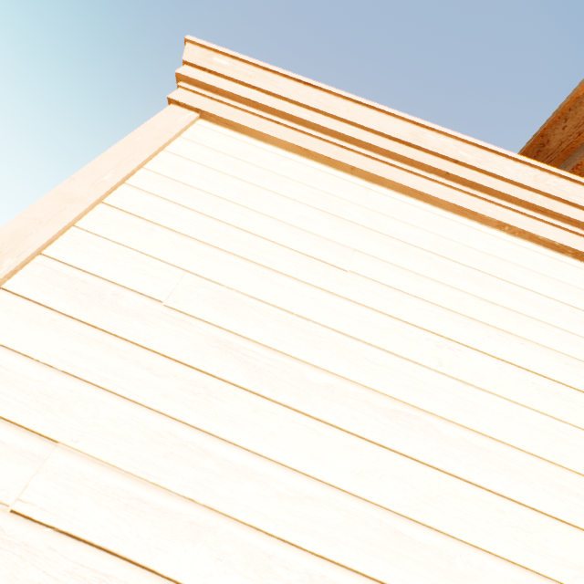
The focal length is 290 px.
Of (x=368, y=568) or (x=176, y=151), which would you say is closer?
(x=368, y=568)

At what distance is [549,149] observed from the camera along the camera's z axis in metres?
2.28

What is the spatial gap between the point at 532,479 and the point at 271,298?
3.59 ft

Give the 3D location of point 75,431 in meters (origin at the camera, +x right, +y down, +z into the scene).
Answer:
(-0.62, 0.40, 0.83)

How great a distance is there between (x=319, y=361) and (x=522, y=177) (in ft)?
5.74

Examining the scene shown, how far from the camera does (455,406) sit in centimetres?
107

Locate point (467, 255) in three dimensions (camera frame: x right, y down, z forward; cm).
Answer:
(92, -19, 153)

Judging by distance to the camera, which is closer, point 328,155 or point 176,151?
point 176,151

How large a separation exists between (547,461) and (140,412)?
1.38 metres

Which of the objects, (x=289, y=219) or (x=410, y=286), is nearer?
(x=410, y=286)

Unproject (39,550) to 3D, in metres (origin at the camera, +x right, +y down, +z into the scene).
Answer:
(-0.60, 0.62, 0.70)

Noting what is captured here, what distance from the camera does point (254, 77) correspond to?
1.85 m

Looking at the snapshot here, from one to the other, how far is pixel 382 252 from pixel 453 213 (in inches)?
24.3

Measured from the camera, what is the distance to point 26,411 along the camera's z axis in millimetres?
838

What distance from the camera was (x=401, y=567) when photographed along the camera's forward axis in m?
0.80

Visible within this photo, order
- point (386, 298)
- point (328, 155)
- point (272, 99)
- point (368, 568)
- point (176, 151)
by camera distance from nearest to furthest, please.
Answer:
point (368, 568)
point (386, 298)
point (176, 151)
point (328, 155)
point (272, 99)

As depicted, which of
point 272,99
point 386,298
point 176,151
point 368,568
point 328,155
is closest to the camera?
point 368,568

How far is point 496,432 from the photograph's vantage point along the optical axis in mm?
1045

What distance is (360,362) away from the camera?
3.60ft

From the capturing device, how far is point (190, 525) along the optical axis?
77 cm

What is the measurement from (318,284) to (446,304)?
0.60m

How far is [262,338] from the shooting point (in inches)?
42.6

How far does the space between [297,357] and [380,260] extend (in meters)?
0.65
